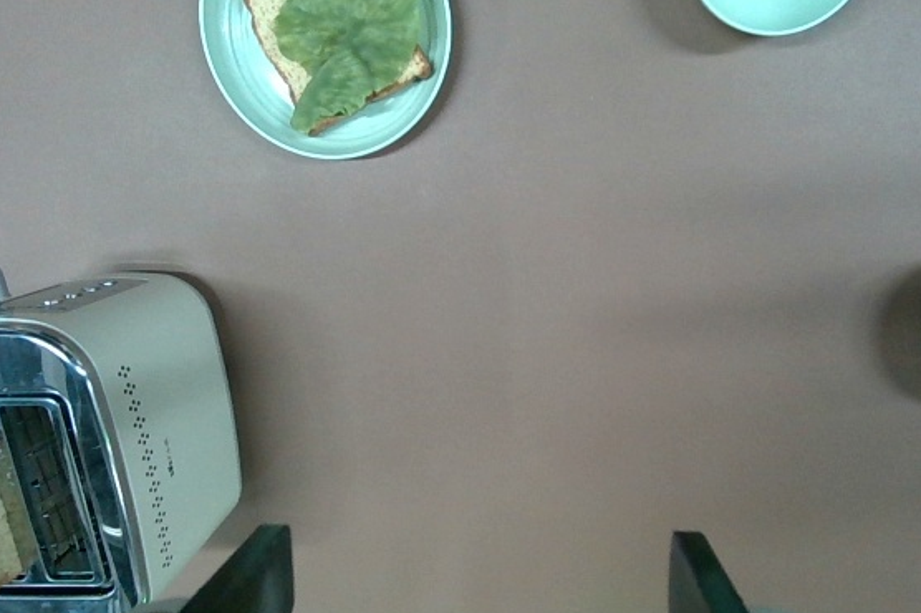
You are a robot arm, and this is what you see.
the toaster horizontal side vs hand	left
